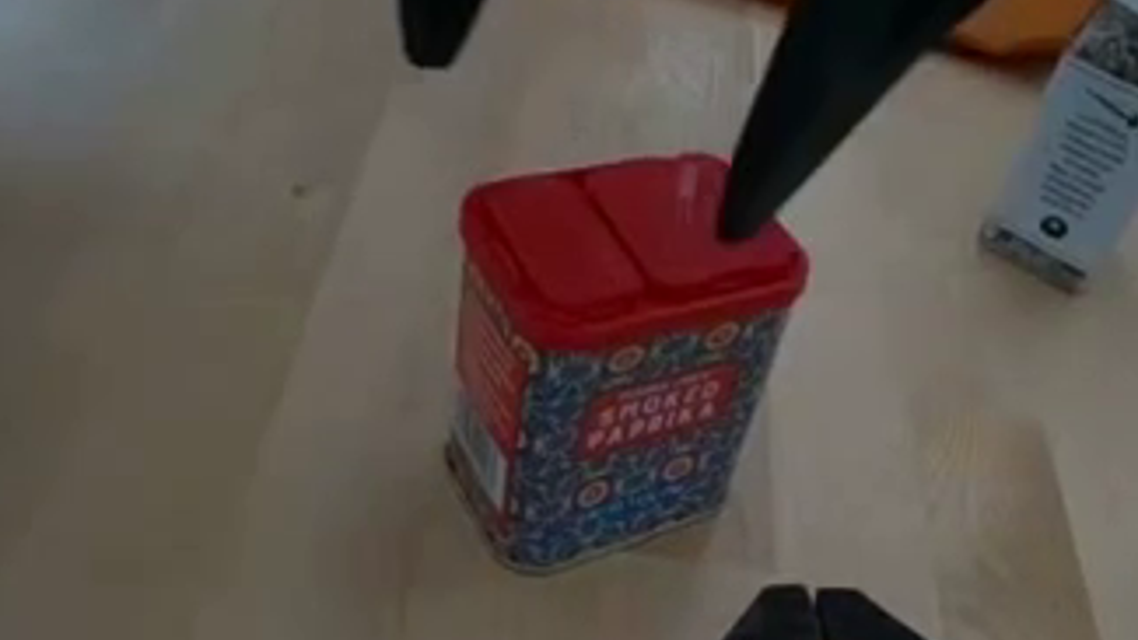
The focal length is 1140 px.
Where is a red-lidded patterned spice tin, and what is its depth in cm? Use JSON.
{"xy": [621, 309], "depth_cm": 21.8}
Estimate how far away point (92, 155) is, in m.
0.34
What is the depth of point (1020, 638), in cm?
28.8
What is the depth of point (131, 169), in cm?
33.7
